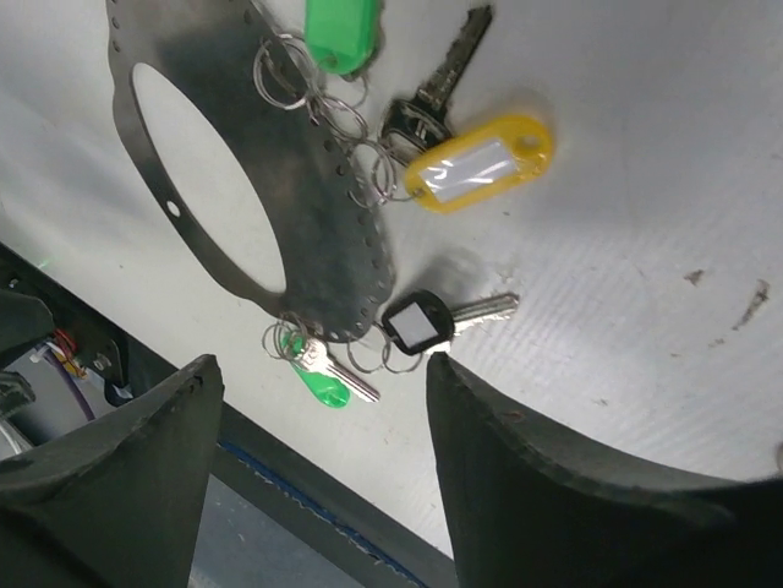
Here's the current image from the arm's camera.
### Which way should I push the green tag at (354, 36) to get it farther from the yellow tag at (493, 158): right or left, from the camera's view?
left

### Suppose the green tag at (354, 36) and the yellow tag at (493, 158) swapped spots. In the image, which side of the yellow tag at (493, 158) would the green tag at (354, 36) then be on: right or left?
right

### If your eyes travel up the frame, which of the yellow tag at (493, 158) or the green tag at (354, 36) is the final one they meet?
the green tag

